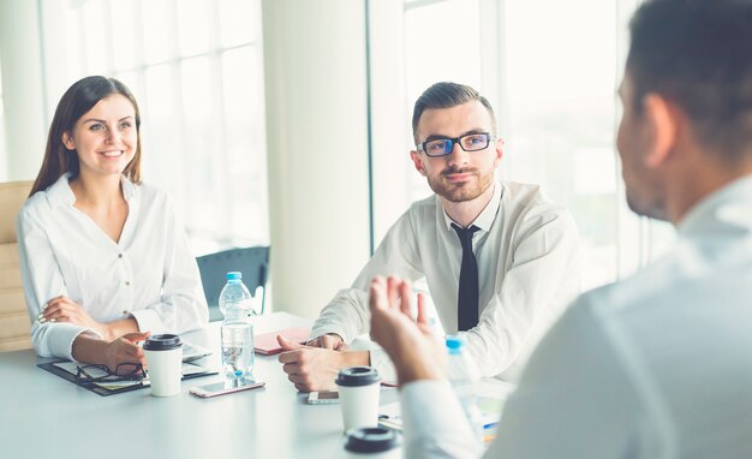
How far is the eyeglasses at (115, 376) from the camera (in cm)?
224.6
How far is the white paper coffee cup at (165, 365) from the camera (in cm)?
208.8
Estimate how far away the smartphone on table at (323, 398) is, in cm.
198.8
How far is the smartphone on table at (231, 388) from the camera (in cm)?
211.9
